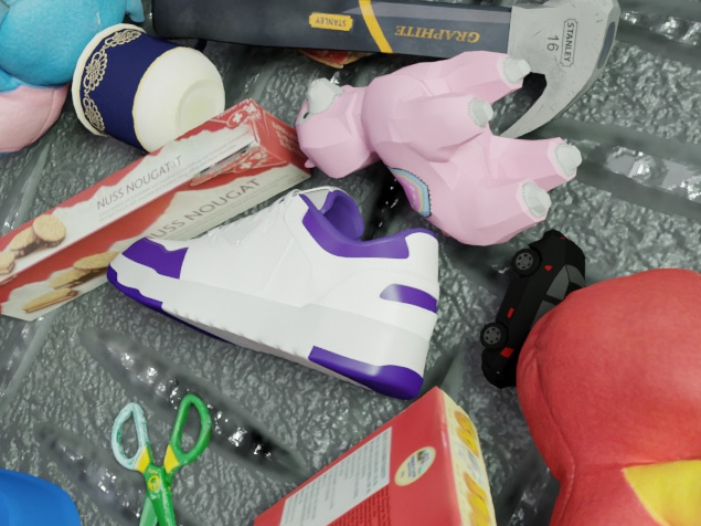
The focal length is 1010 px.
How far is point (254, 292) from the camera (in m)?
0.60
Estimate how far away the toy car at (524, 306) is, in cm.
55.7
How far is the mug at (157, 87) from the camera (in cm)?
74.2
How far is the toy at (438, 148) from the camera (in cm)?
59.0
